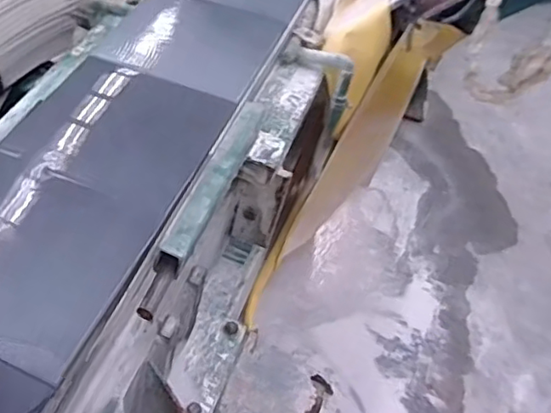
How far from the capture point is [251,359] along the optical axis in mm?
1118

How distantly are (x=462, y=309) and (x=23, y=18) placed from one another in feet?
4.552

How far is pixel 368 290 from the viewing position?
5.822 feet

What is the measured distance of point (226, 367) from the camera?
3.507 feet

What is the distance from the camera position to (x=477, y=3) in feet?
3.919

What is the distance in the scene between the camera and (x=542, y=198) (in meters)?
2.181

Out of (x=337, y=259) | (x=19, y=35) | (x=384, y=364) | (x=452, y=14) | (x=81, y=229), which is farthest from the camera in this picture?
(x=337, y=259)

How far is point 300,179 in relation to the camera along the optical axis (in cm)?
151.0

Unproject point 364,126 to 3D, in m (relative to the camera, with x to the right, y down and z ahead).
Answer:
(0.177, -0.172, 1.380)

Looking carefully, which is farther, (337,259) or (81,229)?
(337,259)

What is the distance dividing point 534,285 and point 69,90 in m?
1.441

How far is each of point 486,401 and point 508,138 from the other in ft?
3.563

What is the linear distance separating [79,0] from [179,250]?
0.720m

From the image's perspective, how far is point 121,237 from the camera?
0.803 m

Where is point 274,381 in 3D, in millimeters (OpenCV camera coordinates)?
(-8, 330, 1118)

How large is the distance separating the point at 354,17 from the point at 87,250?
80.6 centimetres

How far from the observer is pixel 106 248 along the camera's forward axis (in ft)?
2.584

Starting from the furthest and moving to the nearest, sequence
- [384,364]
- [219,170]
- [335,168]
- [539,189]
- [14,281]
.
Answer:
[539,189]
[384,364]
[335,168]
[219,170]
[14,281]

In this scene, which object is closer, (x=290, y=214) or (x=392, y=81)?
(x=392, y=81)

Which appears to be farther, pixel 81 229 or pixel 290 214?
pixel 290 214

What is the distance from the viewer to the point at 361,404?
1.514 m

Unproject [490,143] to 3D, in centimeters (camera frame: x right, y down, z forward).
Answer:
(70.8, -21.3, 232.1)

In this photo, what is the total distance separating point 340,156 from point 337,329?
0.502 m
